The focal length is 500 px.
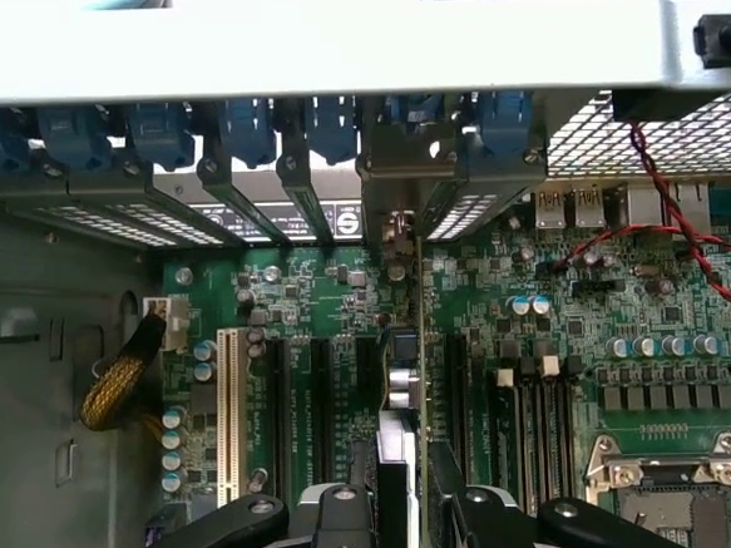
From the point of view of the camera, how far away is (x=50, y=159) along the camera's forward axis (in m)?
0.122

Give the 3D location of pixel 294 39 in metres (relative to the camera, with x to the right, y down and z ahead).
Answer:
(-0.012, -0.040, 0.083)

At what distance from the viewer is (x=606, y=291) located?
22.9 cm

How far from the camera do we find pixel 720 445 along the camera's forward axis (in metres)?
0.226

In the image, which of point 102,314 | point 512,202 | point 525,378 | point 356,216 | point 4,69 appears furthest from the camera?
point 356,216

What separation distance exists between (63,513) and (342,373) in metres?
0.117

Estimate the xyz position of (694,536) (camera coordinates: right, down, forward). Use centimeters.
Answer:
(14.7, 11.7, 22.1)

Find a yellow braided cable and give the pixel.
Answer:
[118,389]

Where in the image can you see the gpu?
[406, 376]

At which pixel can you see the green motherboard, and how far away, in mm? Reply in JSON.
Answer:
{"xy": [310, 301], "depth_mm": 231}

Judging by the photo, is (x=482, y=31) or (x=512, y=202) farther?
(x=512, y=202)

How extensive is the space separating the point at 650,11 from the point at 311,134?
7.0 centimetres

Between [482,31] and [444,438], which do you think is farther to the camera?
[444,438]

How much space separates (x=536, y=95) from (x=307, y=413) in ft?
0.544

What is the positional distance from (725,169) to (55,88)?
0.753 feet

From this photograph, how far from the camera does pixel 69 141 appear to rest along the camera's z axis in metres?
0.111

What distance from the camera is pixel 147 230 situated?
176 millimetres

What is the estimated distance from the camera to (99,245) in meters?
0.191

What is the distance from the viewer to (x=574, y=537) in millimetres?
96

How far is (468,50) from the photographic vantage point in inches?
3.29
